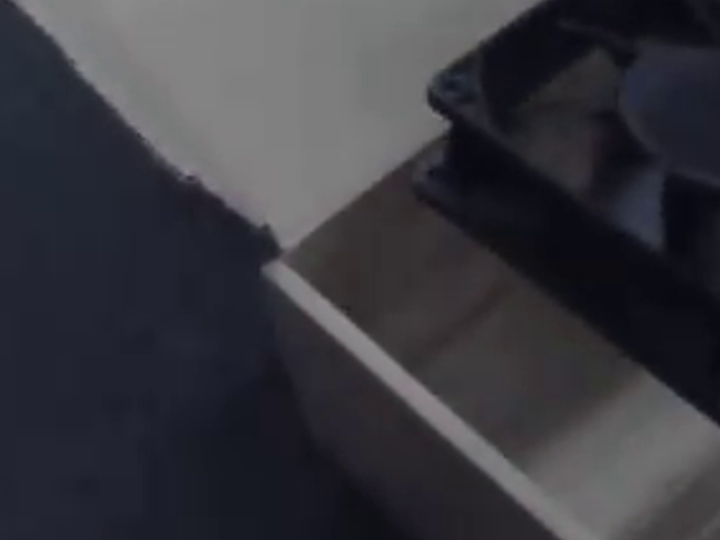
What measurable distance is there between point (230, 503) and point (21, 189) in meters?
0.155

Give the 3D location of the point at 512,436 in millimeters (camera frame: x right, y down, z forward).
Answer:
(44, 49, 407)

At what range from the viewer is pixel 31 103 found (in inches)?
20.48

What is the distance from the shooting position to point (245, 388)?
432mm

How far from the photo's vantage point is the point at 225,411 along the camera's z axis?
42.8 centimetres

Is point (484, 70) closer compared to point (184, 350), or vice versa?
point (484, 70)

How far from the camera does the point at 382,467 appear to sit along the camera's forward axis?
374 millimetres

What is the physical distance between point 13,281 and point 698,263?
0.841 feet

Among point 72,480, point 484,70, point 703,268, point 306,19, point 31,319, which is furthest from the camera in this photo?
point 31,319

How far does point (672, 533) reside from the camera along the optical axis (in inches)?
15.07

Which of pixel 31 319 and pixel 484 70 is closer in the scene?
pixel 484 70

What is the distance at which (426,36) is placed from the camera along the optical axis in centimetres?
37.1

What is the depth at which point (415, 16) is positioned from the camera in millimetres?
372

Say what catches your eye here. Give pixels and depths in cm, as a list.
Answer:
- fan (700,179): 29.4 cm

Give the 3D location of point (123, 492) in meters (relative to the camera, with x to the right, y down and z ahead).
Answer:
(-0.072, 0.066, 0.415)

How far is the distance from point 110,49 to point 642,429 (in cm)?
18.7

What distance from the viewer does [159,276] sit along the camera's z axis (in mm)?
462

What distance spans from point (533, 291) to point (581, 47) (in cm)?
11.1
